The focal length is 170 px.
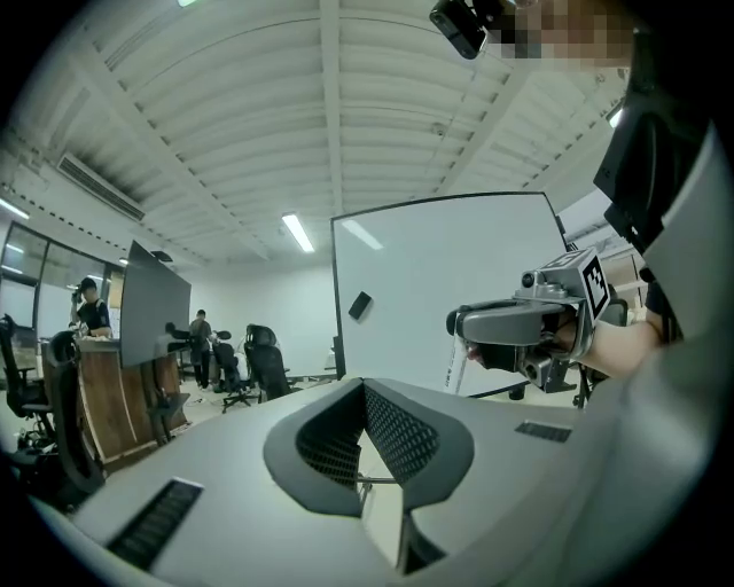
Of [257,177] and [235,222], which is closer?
[257,177]

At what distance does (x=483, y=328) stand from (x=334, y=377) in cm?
376.3

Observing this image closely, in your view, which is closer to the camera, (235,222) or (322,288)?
(235,222)

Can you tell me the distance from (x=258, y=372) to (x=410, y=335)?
130.6 cm

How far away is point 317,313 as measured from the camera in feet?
11.91

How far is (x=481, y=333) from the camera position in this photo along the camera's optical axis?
0.429 ft

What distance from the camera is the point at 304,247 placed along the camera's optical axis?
292.1 cm

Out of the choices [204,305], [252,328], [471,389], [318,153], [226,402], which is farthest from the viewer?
[204,305]

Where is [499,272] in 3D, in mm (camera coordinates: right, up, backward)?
(587, 75, -636)

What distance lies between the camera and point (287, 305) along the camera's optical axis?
360.5cm

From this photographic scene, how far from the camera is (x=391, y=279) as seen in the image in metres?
0.73

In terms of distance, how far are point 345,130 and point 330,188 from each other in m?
0.89

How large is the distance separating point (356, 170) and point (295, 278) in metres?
2.64

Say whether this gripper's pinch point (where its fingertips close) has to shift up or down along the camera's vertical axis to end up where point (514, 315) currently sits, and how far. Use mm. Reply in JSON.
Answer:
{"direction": "up", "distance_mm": 31}

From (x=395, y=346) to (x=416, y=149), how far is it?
83.88 inches

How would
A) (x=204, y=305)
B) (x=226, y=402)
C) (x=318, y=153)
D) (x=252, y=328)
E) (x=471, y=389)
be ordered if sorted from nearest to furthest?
(x=471, y=389), (x=252, y=328), (x=318, y=153), (x=226, y=402), (x=204, y=305)

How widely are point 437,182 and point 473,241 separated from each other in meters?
2.13

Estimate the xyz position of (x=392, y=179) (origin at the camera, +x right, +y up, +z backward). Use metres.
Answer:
(0.398, 1.510, -2.118)

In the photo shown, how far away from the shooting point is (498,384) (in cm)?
56.6

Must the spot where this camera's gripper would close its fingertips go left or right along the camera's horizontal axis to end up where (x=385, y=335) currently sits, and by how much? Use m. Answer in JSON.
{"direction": "right", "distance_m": 0.084}

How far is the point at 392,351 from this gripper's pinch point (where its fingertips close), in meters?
0.62

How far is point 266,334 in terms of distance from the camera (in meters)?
1.16

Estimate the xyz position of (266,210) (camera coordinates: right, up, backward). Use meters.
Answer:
(-1.528, 1.253, -2.387)

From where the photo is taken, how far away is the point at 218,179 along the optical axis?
5.080 ft

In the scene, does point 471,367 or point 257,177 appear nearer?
point 471,367

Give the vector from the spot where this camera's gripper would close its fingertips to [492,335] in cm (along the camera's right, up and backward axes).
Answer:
(10.2, 1.4, -1.6)

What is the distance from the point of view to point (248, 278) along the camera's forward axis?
3623 mm
